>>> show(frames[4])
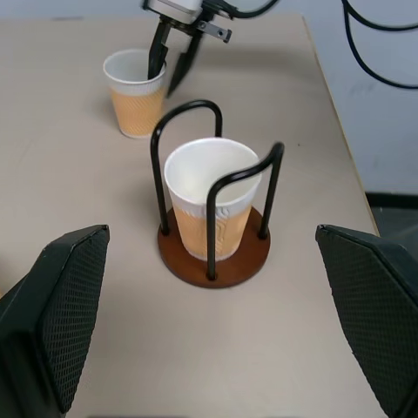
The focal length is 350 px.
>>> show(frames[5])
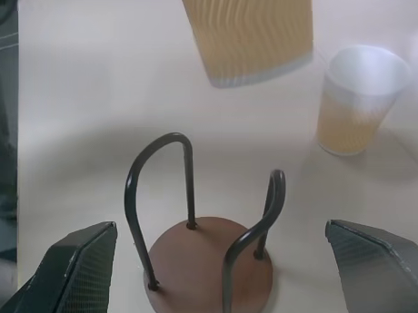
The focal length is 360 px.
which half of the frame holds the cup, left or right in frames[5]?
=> right
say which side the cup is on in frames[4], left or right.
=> left
